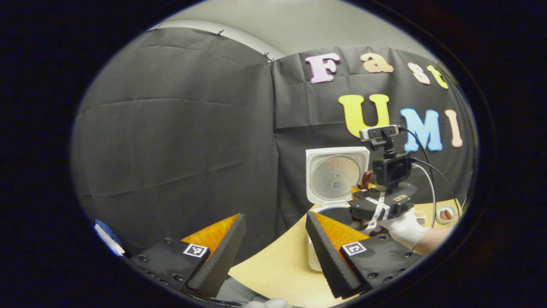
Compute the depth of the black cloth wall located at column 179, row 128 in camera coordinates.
54.9 cm
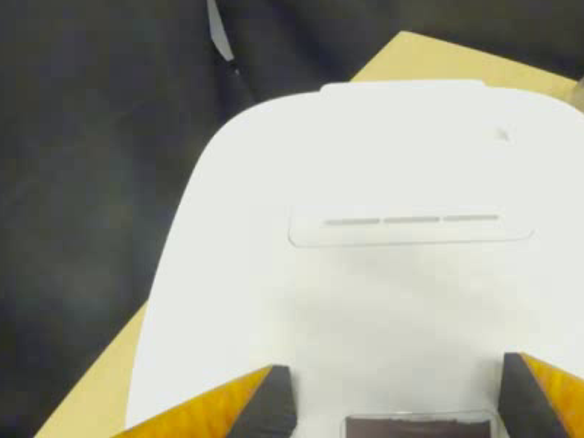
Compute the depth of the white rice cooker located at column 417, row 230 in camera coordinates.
19.0 cm
